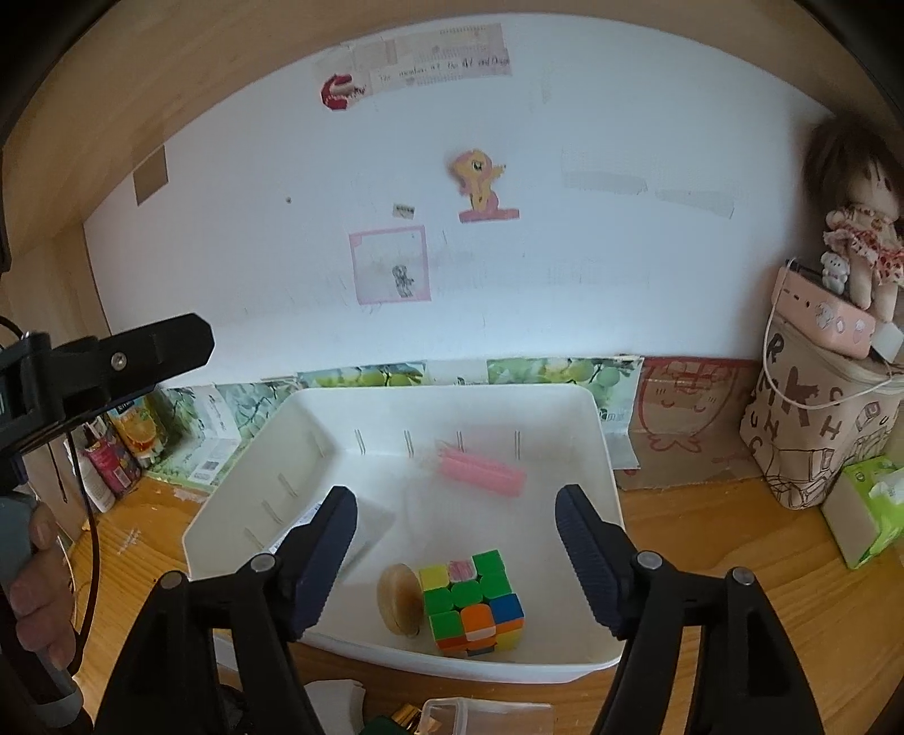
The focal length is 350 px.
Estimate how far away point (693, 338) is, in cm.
29.5
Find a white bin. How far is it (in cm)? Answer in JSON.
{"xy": [598, 452], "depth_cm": 24.5}
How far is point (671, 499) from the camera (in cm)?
28.3
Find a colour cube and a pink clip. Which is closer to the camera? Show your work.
Colour cube: at (473, 605), depth ~ 18.2 cm
Pink clip: at (481, 474), depth ~ 32.7 cm
Depths: 18.2 < 32.7
Closer: colour cube
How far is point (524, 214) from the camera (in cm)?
26.0
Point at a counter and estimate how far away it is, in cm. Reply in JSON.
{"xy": [705, 536], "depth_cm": 24.0}
